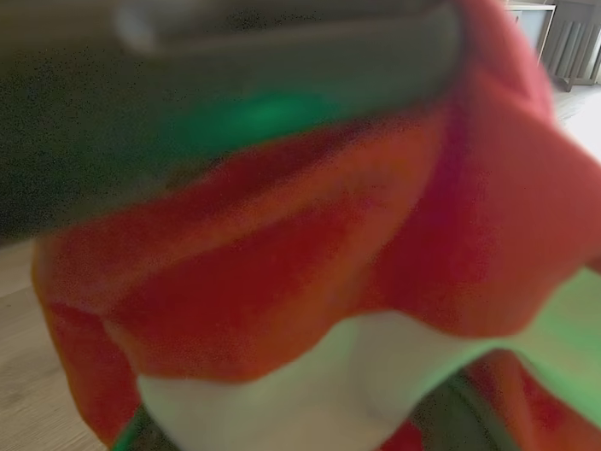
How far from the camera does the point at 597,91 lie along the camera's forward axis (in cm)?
258.2

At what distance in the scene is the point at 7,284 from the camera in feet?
2.83

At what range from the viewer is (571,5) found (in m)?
2.33

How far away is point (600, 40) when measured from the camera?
242.6 cm

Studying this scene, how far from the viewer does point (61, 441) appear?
625 millimetres

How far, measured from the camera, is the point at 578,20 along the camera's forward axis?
7.738 feet

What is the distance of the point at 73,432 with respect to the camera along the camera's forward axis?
0.64m
